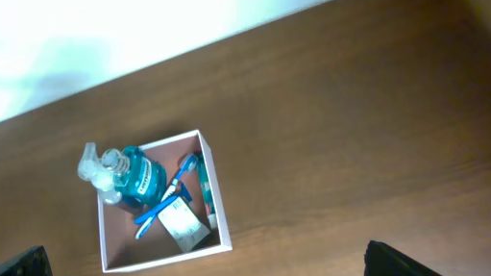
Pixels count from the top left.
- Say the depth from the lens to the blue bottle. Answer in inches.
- 19.2 in
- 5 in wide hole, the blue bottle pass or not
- yes
